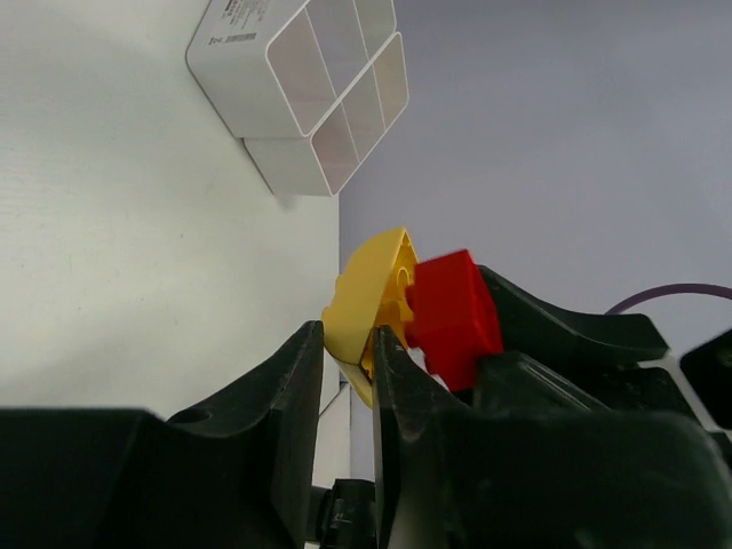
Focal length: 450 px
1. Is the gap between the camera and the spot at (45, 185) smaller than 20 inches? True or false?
true
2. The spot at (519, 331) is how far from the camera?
176 millimeters
